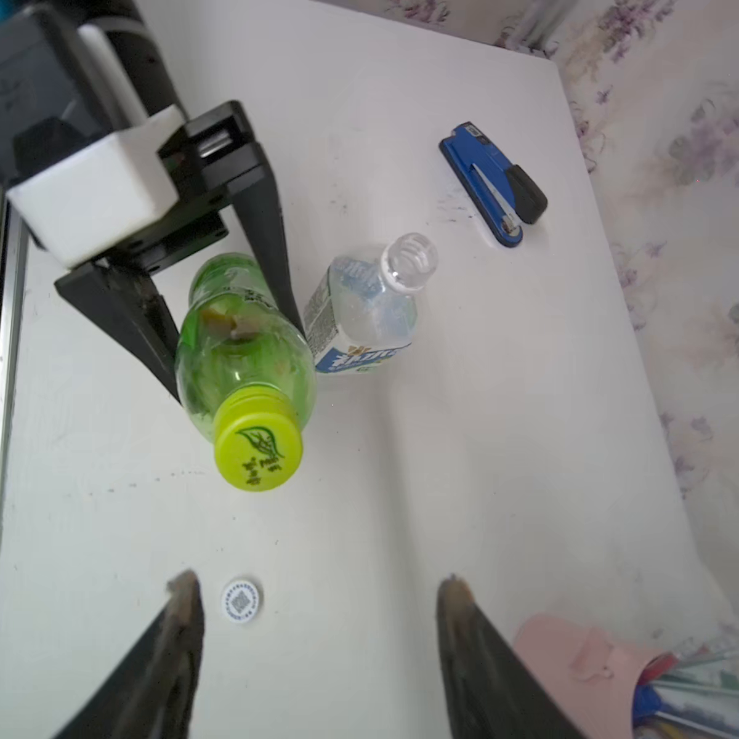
(1) A person stands in front of the camera, facing it. Which of their hands, left or right, is farther from the white cap located at (241, 596)?
Solution: left
(2) Relative to the white cap located at (241, 596), which way, left or right in the camera view, is the gripper's sideways misalignment?
Solution: right
(3) Towing the yellow-green cap located at (257, 429) and the white cap located at (241, 596) away from the lens together, is the white cap located at (241, 596) the trailing one?
Solution: no
(4) Suppose the image is mirrored across its vertical midline. Is the yellow-green cap located at (257, 429) then right or left of centre?
Solution: right
